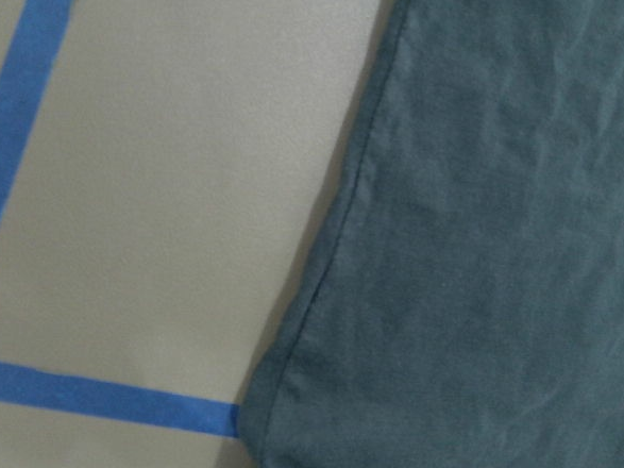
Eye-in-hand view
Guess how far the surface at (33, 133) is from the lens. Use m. The surface at (33, 133) sits about 0.121 m away.
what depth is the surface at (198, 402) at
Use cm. It's about 14.3 cm away.
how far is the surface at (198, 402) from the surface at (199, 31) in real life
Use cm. Close to 10.3 cm.
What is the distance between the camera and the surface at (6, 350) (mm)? I'd say 123 mm.
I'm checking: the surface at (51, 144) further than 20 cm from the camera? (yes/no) no
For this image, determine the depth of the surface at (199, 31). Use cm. About 13.2 cm.
